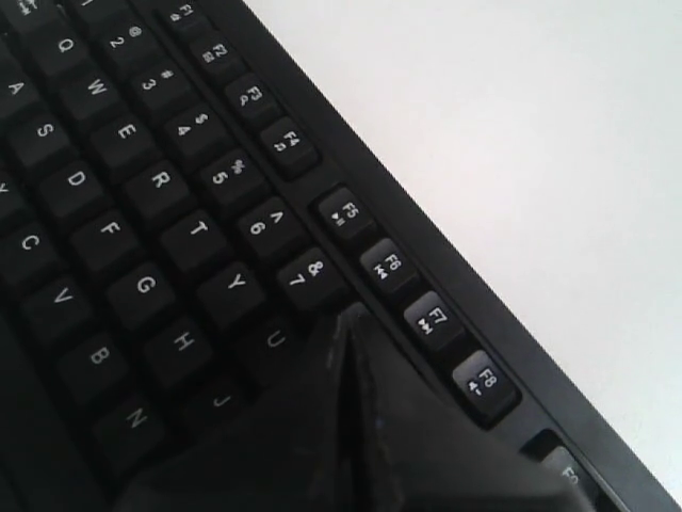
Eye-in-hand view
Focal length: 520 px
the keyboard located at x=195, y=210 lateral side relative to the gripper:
left
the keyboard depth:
14.7 centimeters
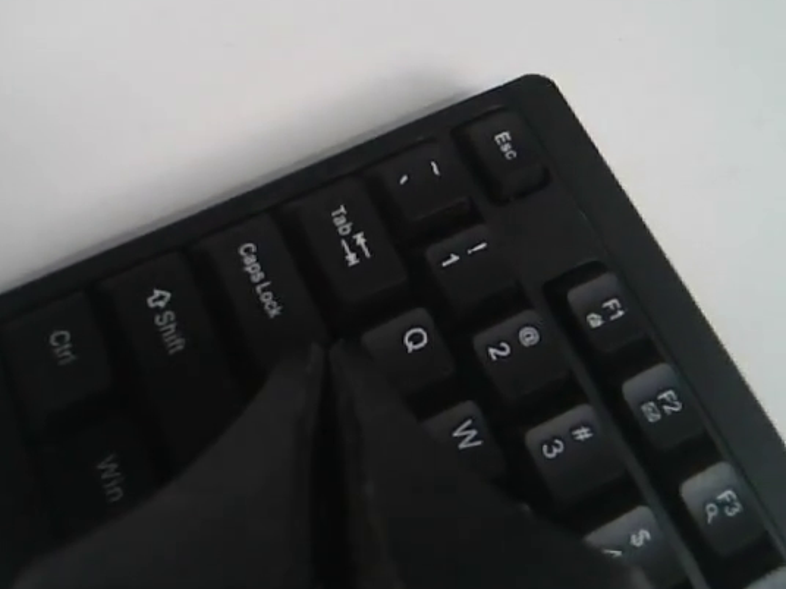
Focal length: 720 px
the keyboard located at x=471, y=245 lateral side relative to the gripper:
right
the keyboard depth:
14.1 centimeters
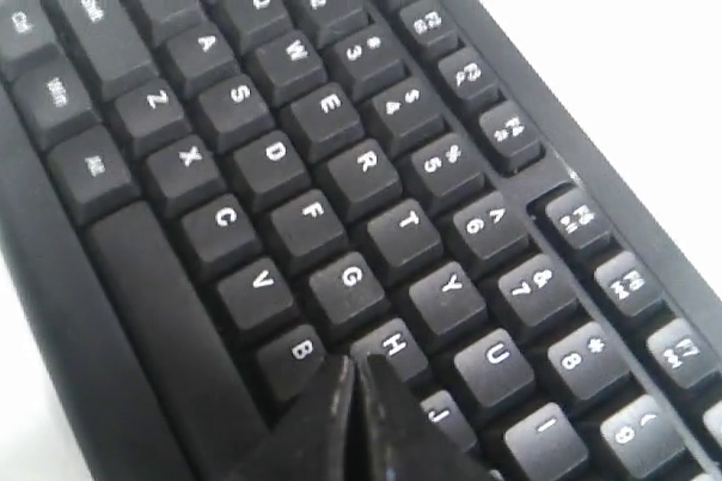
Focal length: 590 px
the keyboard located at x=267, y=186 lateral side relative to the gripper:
left
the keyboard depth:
14.5 centimeters
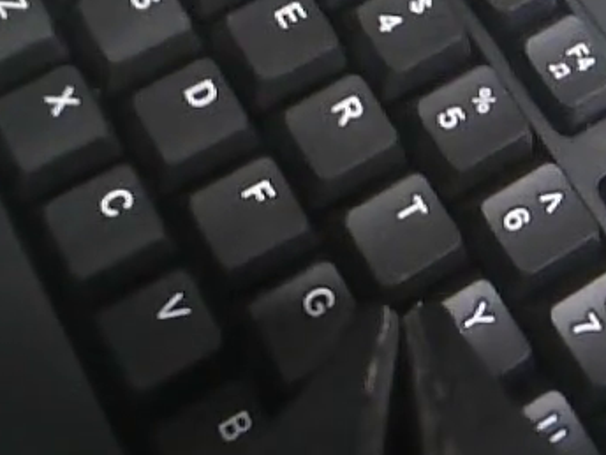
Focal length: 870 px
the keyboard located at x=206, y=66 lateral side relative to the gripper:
left
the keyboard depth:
13.7 centimeters
